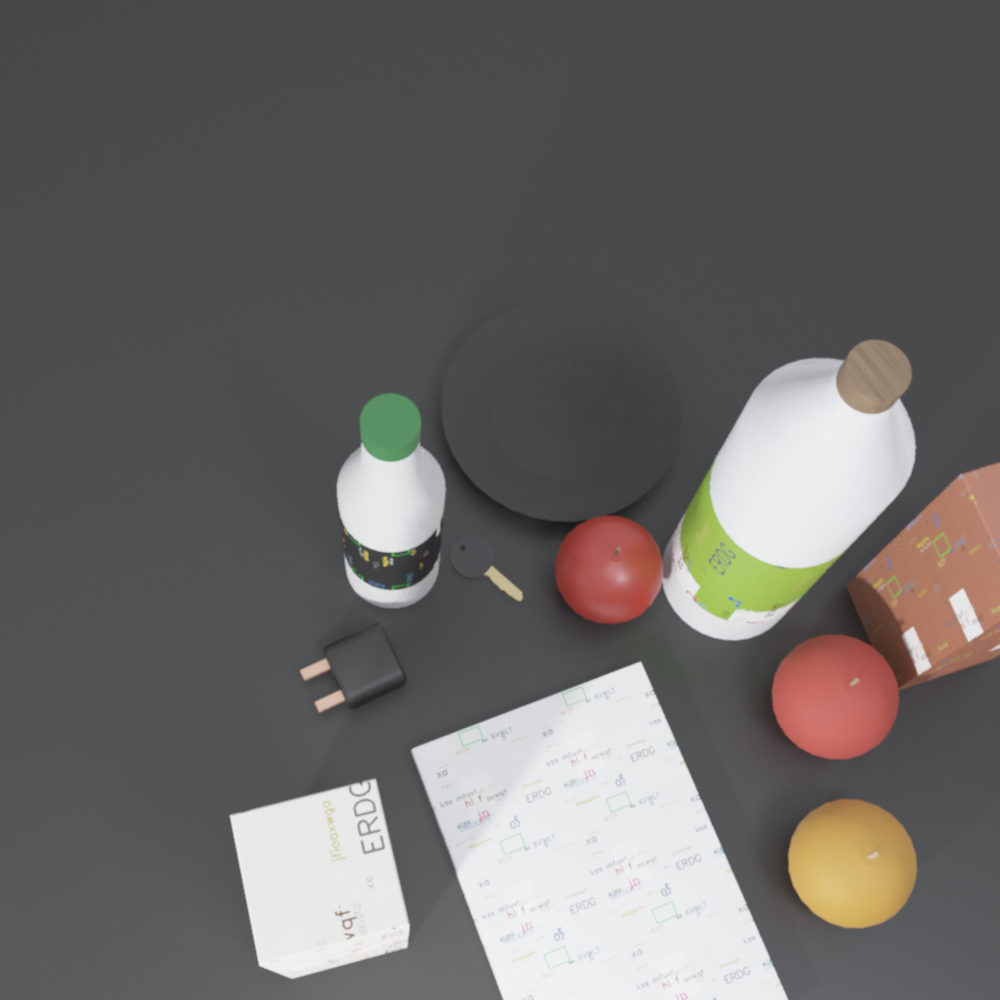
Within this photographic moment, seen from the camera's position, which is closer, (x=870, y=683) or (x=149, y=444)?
(x=870, y=683)

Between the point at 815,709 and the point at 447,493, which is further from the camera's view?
the point at 447,493

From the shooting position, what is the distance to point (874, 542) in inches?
37.01

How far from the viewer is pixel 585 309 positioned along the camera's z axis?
965 mm

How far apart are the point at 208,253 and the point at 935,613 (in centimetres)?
53.9

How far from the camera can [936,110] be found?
106.5 cm

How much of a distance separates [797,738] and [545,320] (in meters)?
0.33

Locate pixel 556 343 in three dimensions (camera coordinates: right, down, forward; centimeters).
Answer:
(3.9, -10.7, 96.6)

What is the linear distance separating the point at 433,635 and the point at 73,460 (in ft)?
0.86

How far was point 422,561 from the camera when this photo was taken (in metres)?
0.83

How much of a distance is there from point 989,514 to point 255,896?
413mm

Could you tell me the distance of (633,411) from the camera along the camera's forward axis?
954mm

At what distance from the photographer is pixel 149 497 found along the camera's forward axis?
36.10 inches

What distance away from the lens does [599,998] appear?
816mm

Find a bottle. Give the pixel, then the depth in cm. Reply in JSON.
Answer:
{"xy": [391, 506], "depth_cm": 75.2}

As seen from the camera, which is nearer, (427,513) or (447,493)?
(427,513)

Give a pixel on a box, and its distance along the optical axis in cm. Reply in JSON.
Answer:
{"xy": [321, 880], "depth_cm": 64.3}

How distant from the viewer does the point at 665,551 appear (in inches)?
36.26

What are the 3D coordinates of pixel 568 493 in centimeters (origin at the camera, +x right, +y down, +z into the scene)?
(4.5, -0.4, 92.7)
